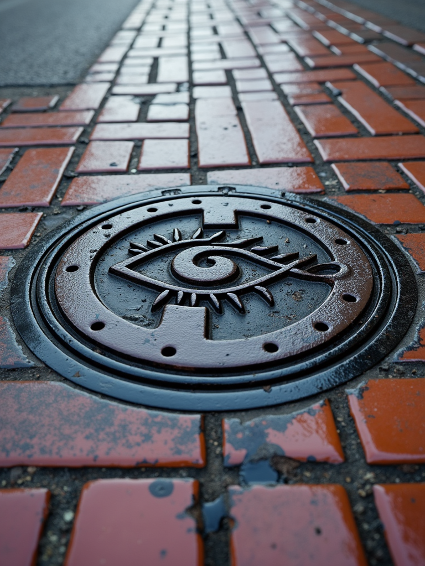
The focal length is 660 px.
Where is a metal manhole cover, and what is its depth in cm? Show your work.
Location: (213, 299)
Endpoints: (12, 302), (414, 293)
Apparent size = sqrt((414 - 12)^2 + (302 - 293)^2) = 402 px
Real size: about 54.2 cm
Distance from the camera = focal length * real size / apparent size = 660 * 54.2 / 402 = 89.0 cm
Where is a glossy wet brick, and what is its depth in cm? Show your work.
Location: (285, 437)
Endpoints: (223, 440), (337, 433)
Apparent size = sqrt((337 - 223)^2 + (440 - 433)^2) = 114 px
Real size: about 12.7 cm
Distance from the camera = focal length * real size / apparent size = 660 * 12.7 / 114 = 73.5 cm
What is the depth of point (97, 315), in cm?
86.6
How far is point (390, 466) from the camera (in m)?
0.720
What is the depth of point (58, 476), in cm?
72.3
